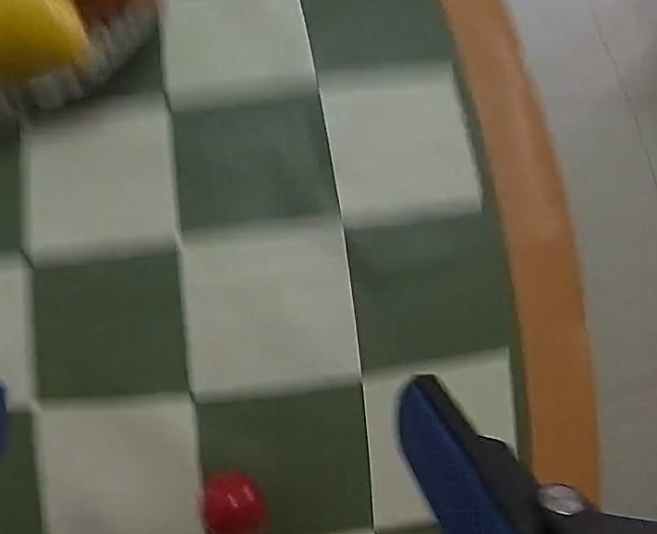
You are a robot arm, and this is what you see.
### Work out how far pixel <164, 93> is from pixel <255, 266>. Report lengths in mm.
106 mm

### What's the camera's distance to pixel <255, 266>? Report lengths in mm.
270 mm

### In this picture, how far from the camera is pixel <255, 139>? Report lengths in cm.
28.2 cm

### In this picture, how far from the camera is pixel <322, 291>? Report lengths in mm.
271 mm

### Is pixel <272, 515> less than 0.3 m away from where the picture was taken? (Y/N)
Y

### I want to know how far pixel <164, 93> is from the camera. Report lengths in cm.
28.3 cm

